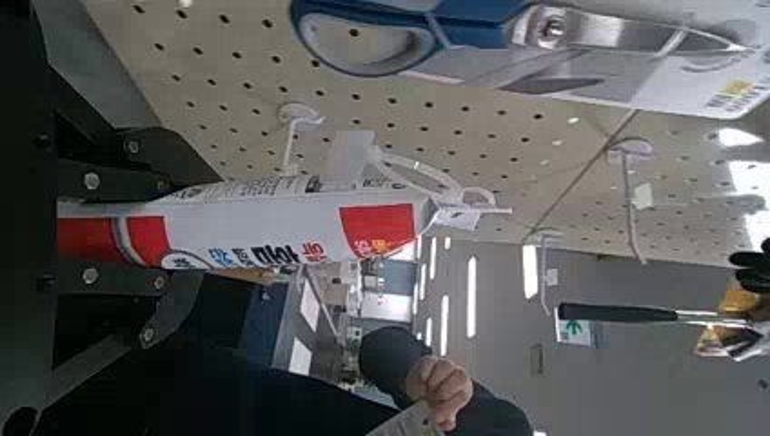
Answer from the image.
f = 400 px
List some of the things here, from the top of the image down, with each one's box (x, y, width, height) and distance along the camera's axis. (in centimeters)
blue handled scissors: [291, 0, 455, 76], 14.6 cm
white pegboard hook: [652, 13, 42, 47], 14.6 cm
white pegboard hook: [278, 102, 47, 74], 33.2 cm
white pegboard hook: [607, 138, 47, 127], 33.2 cm
black handled tool: [558, 303, 212, 59], 46.4 cm

